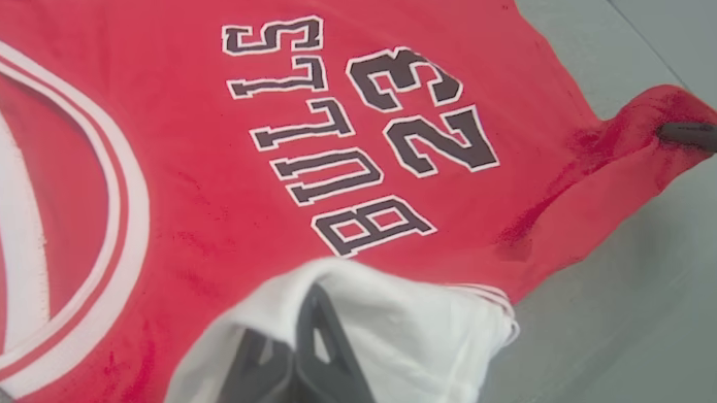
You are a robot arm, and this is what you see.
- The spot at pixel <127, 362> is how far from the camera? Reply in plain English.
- The spot at pixel <127, 362> appears at a camera distance of 17.8 centimetres.
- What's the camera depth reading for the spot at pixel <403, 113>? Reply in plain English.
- From where the picture was taken, the spot at pixel <403, 113> is about 34.7 centimetres away.
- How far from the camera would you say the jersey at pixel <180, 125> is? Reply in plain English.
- Measured from the camera, the jersey at pixel <180, 125> is 25.6 centimetres away.
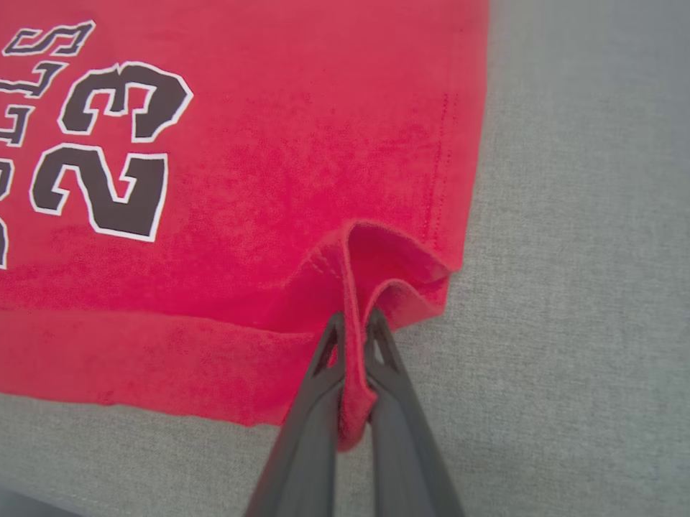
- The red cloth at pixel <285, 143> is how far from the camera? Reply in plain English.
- The red cloth at pixel <285, 143> appears at a camera distance of 17.3 centimetres.
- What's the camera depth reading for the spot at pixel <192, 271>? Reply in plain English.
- From where the picture was taken, the spot at pixel <192, 271> is about 16.0 centimetres away.
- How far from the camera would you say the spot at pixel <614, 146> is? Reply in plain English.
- Measured from the camera, the spot at pixel <614, 146> is 16.0 centimetres away.
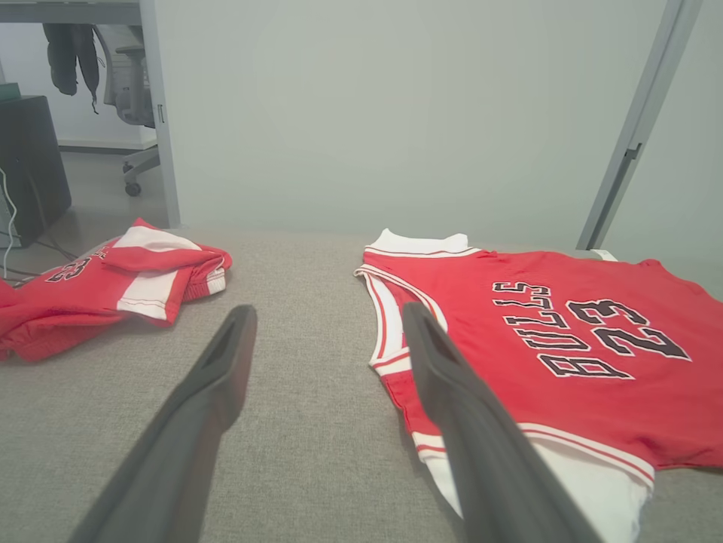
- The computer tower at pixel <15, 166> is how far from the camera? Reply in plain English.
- The computer tower at pixel <15, 166> appears at a camera distance of 117.5 centimetres.
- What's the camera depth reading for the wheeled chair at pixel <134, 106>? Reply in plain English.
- From where the picture was taken, the wheeled chair at pixel <134, 106> is about 174.1 centimetres away.
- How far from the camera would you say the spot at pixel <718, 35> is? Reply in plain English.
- Measured from the camera, the spot at pixel <718, 35> is 74.4 centimetres away.
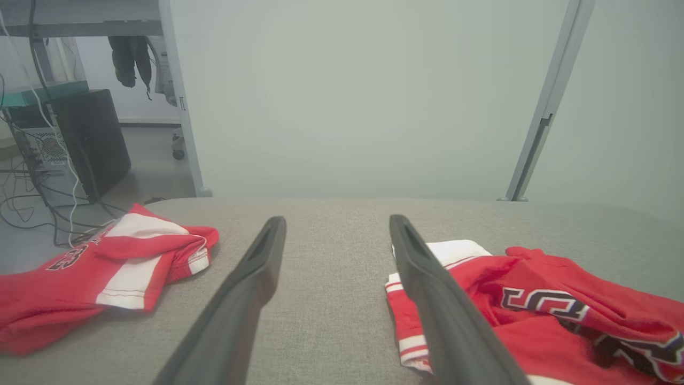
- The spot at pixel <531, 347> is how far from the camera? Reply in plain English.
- The spot at pixel <531, 347> appears at a camera distance of 18.1 centimetres.
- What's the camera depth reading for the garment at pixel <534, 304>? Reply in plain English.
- From where the picture was taken, the garment at pixel <534, 304> is about 21.2 centimetres away.
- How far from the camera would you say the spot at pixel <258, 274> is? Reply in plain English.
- Measured from the camera, the spot at pixel <258, 274> is 7.7 centimetres away.
